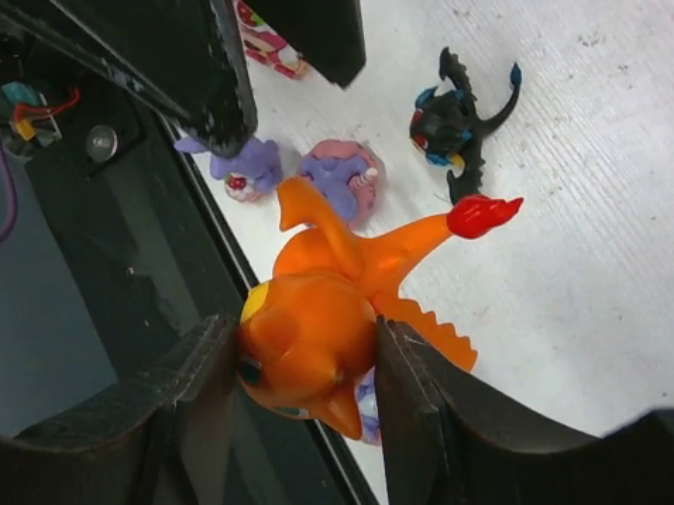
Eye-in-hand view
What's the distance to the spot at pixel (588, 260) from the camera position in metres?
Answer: 0.340
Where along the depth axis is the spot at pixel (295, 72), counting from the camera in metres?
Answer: 0.385
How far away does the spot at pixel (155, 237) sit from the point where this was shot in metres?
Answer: 0.433
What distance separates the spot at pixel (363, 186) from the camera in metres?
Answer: 0.358
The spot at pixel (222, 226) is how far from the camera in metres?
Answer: 0.418
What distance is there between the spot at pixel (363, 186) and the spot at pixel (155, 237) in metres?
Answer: 0.179
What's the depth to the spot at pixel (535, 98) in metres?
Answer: 0.346
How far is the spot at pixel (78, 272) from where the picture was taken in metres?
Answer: 0.457
